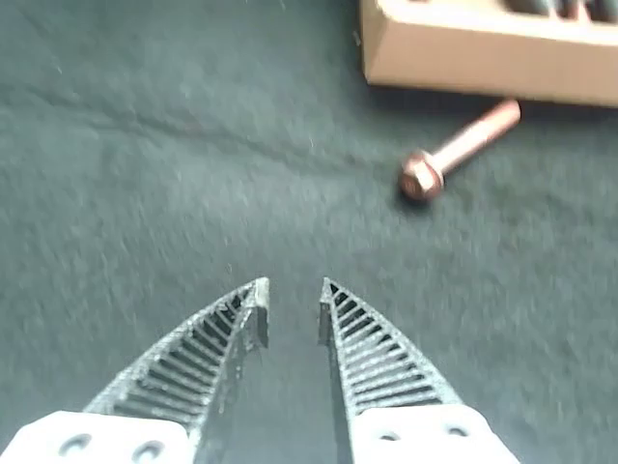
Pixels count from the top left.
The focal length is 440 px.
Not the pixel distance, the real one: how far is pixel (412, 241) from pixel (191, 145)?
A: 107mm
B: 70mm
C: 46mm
A
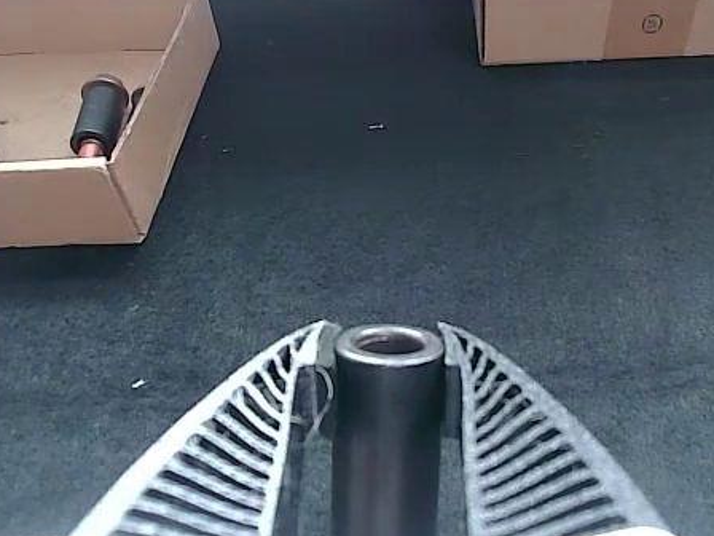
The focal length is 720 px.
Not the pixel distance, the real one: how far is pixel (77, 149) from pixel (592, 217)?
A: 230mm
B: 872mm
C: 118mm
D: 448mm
A
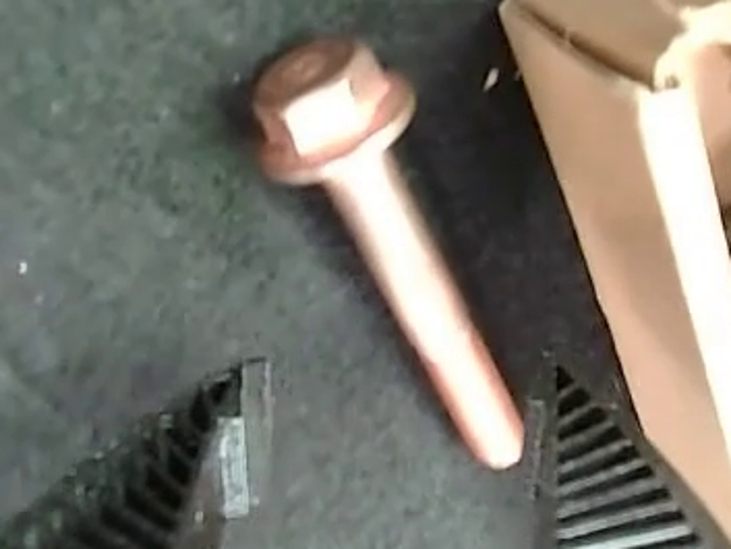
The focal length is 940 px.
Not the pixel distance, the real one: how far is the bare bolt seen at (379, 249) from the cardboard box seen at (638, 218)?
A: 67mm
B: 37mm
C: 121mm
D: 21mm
B
